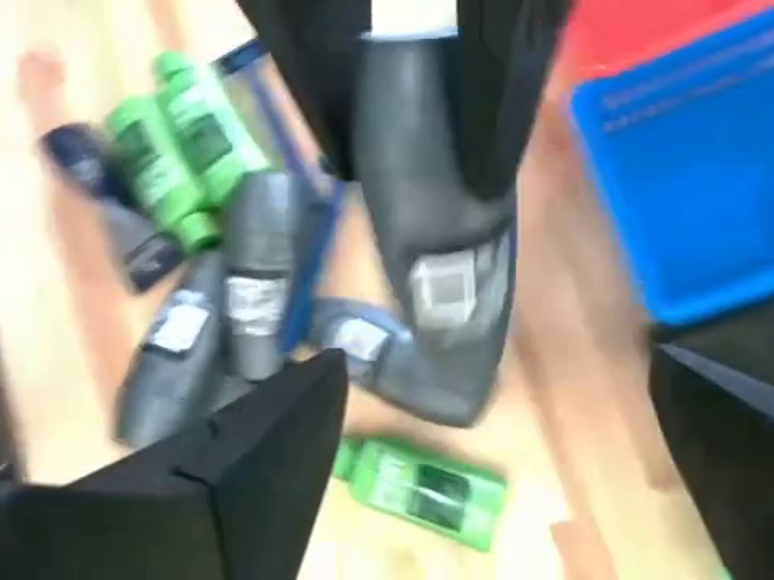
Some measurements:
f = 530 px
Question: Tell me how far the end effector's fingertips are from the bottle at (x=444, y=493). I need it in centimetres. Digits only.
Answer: 17.5

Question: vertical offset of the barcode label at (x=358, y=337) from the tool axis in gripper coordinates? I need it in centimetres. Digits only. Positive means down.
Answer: 6.3

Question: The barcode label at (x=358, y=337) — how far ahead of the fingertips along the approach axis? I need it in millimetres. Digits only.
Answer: 148

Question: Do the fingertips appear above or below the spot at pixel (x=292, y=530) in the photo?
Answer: above

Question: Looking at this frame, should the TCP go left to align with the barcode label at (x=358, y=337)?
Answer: yep

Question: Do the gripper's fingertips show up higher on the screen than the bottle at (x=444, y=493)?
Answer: yep

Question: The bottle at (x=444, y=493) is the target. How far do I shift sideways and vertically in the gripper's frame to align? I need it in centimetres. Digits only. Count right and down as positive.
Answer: -2.0, 13.2

